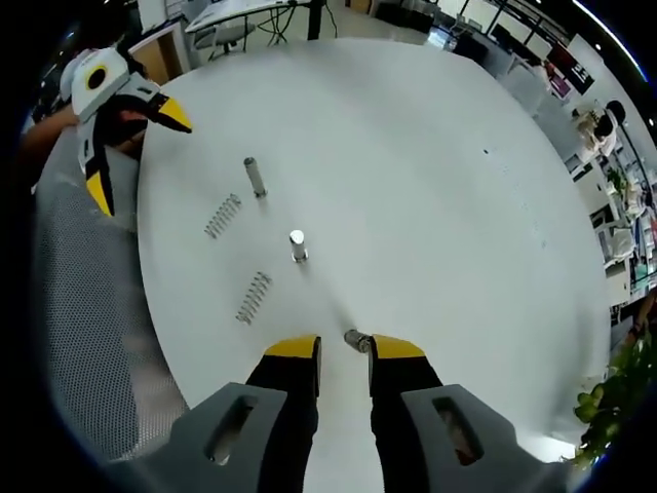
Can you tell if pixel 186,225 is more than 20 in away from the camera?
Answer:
no
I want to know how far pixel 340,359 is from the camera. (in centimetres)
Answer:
19.2 cm
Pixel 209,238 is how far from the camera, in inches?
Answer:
8.4 in
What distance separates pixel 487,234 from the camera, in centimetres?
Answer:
26.5 cm
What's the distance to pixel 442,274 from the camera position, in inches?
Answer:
9.3 in
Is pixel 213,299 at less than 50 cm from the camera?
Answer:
yes
